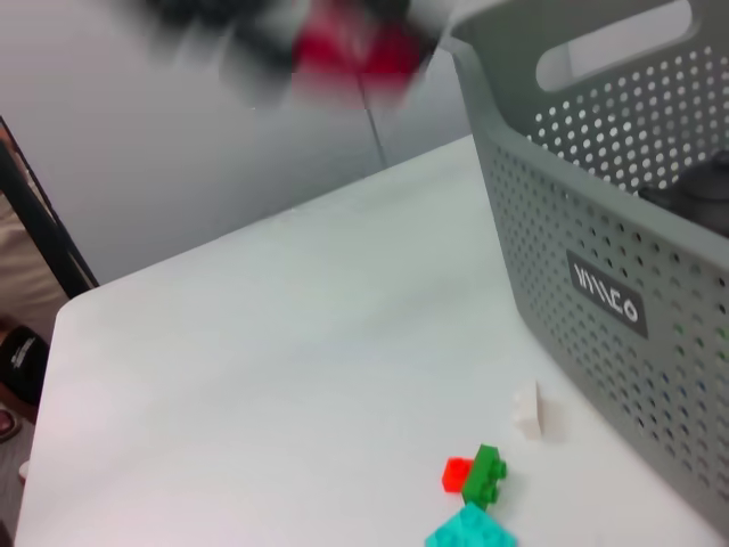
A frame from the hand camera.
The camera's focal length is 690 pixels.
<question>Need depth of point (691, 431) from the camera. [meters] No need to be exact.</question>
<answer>0.27 m</answer>
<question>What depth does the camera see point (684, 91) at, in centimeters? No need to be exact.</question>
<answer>45 cm</answer>
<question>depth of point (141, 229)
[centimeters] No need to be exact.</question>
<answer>81 cm</answer>
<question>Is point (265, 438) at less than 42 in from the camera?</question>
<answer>yes</answer>
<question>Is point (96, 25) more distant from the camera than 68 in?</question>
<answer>no</answer>
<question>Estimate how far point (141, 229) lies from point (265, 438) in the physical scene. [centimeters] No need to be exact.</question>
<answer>45 cm</answer>
